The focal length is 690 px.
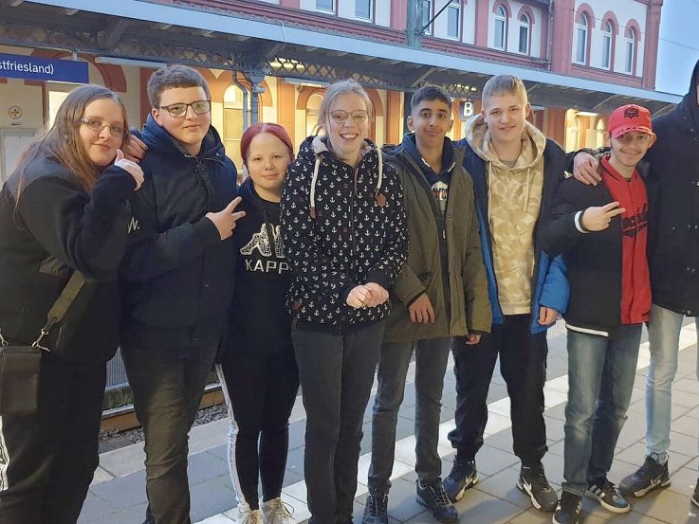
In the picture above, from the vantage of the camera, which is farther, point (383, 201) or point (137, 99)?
point (137, 99)

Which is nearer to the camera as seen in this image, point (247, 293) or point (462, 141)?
point (247, 293)

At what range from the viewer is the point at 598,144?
1231 inches

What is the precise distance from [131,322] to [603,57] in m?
33.8

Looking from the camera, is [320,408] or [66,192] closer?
[66,192]

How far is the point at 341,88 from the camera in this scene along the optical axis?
2.97 m

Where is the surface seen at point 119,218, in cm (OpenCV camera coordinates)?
(-81, -15, 246)

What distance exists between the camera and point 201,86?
9.34 ft

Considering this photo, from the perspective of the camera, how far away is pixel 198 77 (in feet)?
9.27

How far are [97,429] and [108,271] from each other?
2.48 ft

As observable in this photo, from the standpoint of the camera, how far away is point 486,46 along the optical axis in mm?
26972

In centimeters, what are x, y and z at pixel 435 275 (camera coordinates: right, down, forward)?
(42, 6, 332)

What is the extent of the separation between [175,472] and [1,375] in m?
0.81

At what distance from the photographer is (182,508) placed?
2.90 m

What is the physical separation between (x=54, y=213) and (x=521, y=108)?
2.19 m

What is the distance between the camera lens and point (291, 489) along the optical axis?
380 cm

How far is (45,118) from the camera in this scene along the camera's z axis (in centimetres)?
1710

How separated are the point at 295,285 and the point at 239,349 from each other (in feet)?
1.29

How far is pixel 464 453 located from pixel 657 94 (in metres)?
28.4

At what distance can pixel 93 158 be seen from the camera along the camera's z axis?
259cm

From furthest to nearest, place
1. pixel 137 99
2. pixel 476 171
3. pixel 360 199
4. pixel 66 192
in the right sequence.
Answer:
pixel 137 99
pixel 476 171
pixel 360 199
pixel 66 192

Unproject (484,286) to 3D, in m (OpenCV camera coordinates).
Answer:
(0.68, 0.12, 3.42)

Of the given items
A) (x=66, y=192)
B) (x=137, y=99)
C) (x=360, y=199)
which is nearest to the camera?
(x=66, y=192)
